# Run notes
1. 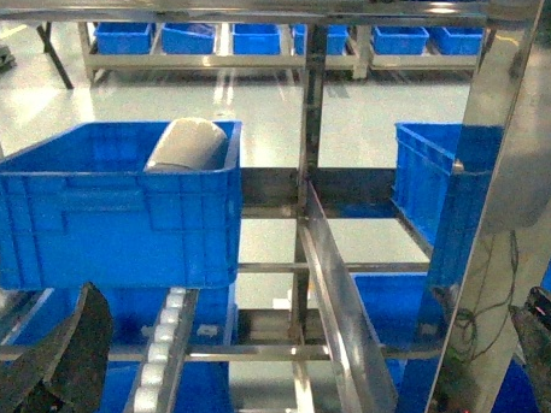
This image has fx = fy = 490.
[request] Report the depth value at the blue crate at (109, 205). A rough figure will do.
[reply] 605 millimetres.
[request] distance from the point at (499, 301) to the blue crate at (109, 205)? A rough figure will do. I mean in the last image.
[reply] 490 millimetres.
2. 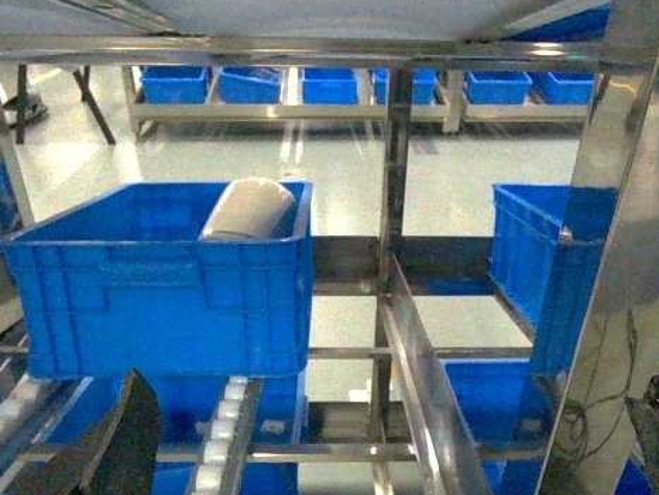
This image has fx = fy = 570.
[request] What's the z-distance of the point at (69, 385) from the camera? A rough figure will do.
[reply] 706 millimetres.
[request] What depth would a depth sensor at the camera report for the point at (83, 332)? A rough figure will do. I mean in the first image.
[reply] 87 millimetres.
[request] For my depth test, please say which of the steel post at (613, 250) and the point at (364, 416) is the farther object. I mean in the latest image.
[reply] The point at (364, 416).
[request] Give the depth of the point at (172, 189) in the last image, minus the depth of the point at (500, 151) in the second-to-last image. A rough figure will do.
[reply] 841 millimetres.
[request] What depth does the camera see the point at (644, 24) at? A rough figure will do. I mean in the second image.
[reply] 172 millimetres.
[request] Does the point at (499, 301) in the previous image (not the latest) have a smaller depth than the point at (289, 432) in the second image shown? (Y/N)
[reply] Y.
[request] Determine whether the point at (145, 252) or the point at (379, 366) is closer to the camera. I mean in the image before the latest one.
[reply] The point at (379, 366).
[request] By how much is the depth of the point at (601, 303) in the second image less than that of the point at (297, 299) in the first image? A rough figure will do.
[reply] 1024 millimetres.
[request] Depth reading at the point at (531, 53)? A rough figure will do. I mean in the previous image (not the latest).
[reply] 172 millimetres.
